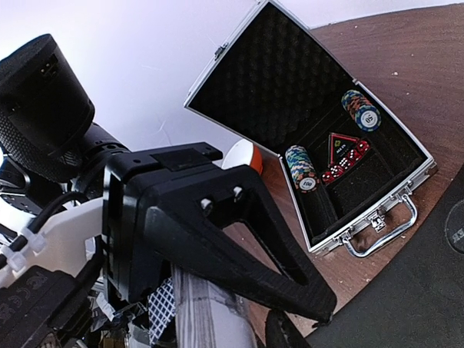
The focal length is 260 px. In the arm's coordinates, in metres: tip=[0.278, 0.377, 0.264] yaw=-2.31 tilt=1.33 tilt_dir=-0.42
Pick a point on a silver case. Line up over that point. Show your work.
Silver case: at (342, 237)
Going straight down, the gripper lands at: (413, 327)
Error right in the image ≈ -0.046 m
Error up in the image ≈ 0.139 m
Image right, in the arm's axes = (cos(yaw), sin(yaw)) = (cos(-2.31), sin(-2.31)) = (-0.674, -0.739)
Image up, in the arm's axes = (-sin(yaw), cos(yaw)) = (0.739, -0.674)
Move = error right × image right + error up × image up = -0.046 × (-0.674, -0.739) + 0.139 × (0.739, -0.674) = (0.134, -0.060) m
New position = tip + move = (0.278, 0.377) + (0.134, -0.060) = (0.412, 0.317) m
Length of the move = √(0.134² + (-0.060)²) = 0.147 m
Lined up before the move (within 0.02 m)? 0.147 ≥ 0.02, so no
